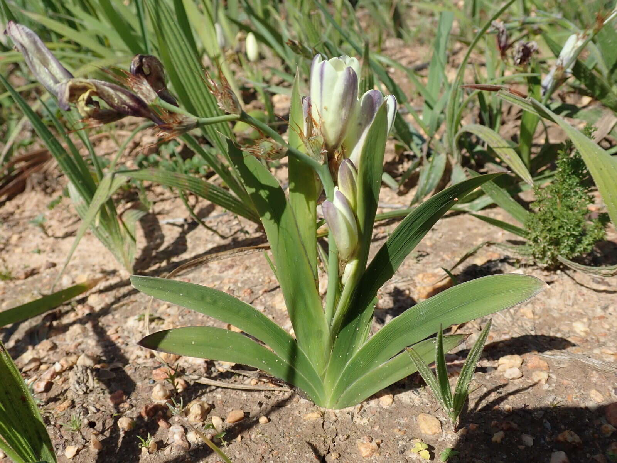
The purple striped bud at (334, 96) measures 1.6 centimeters across.
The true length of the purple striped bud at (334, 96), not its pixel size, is 3.2 centimeters.
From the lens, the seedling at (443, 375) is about 26.4 centimeters away.
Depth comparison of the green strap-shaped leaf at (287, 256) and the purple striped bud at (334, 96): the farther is the green strap-shaped leaf.
